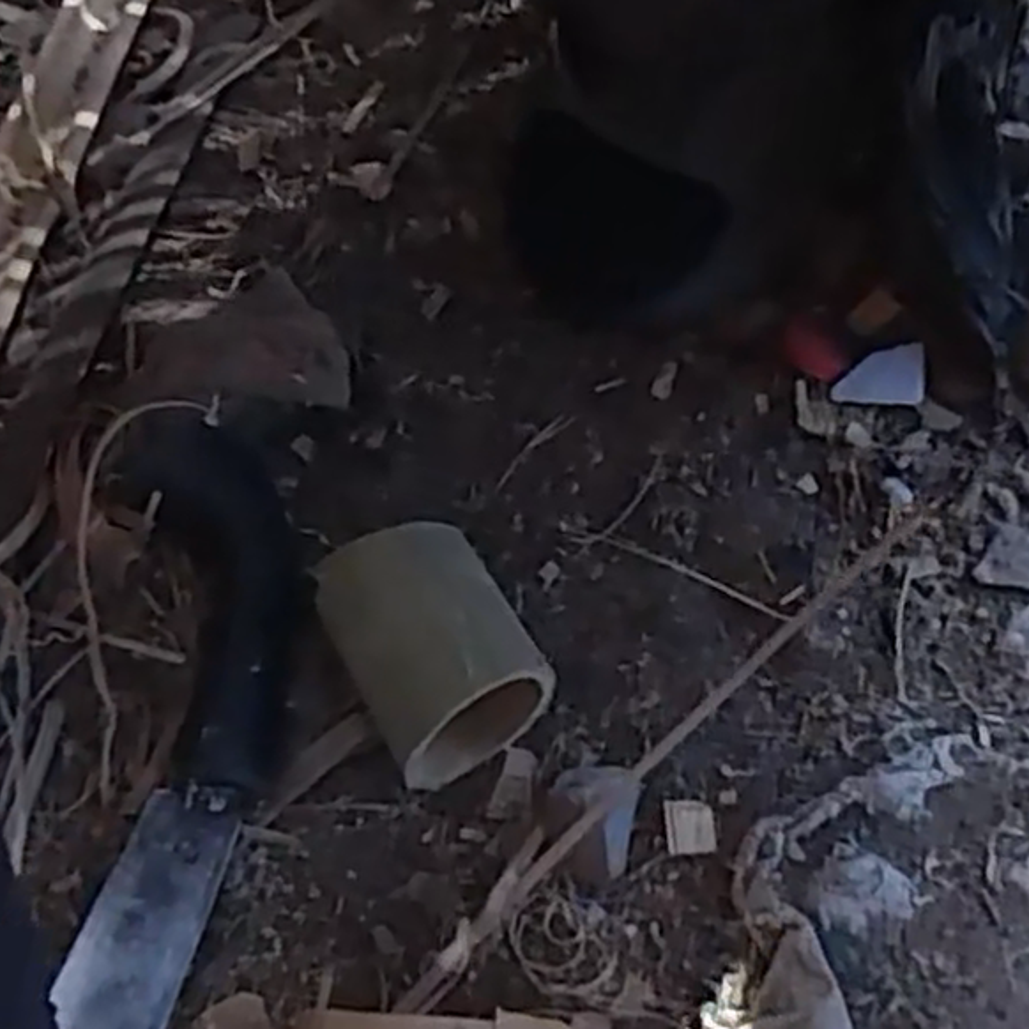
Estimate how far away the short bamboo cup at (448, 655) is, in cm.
41.8
